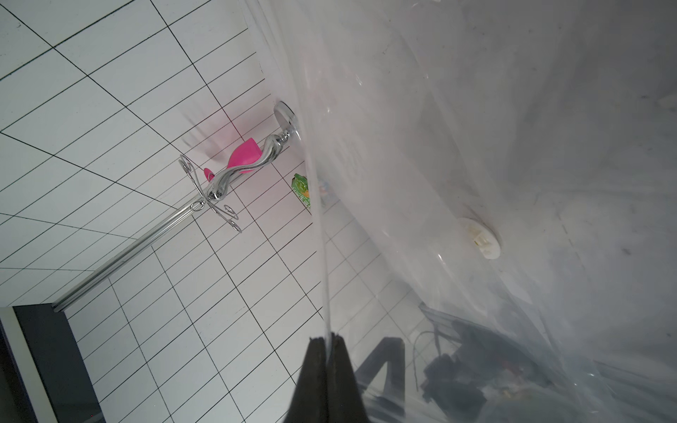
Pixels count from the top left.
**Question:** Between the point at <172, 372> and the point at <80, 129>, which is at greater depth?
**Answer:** The point at <172, 372>

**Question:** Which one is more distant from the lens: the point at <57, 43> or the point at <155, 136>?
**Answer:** The point at <155, 136>

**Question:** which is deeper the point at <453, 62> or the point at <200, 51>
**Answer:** The point at <200, 51>

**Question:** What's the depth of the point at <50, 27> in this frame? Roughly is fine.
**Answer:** 34 cm

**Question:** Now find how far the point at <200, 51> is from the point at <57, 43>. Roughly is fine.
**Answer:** 21 cm

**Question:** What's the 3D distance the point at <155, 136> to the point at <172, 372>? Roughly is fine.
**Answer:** 66 cm

